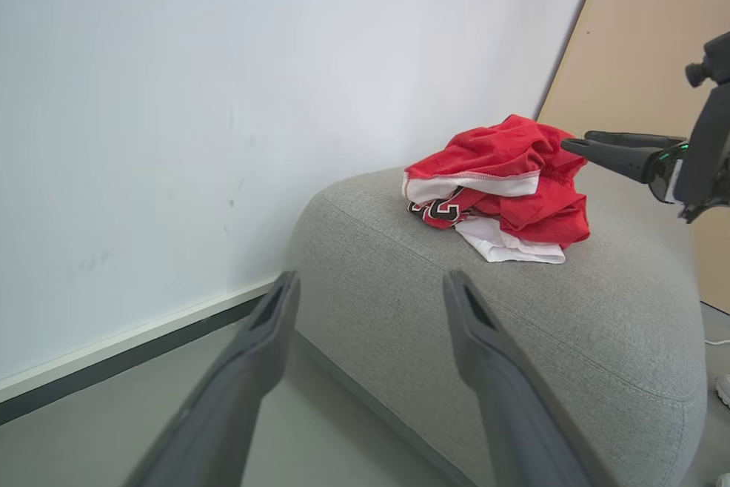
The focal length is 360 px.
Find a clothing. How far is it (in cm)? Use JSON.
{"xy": [502, 173], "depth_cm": 37.5}
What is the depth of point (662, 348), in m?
0.353
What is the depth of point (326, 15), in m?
0.519
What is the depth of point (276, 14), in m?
0.465
